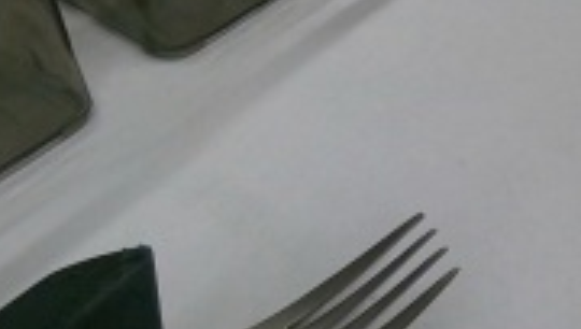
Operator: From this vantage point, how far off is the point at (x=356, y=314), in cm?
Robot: That's 16 cm.
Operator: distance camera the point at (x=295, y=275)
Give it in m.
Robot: Close to 0.17 m.
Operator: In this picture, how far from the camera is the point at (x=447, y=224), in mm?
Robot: I'd say 177 mm.
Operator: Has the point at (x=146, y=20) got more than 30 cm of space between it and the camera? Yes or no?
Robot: no
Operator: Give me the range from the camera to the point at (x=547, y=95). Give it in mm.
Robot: Its depth is about 210 mm.
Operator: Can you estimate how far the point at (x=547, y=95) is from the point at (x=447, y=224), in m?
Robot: About 0.06 m.
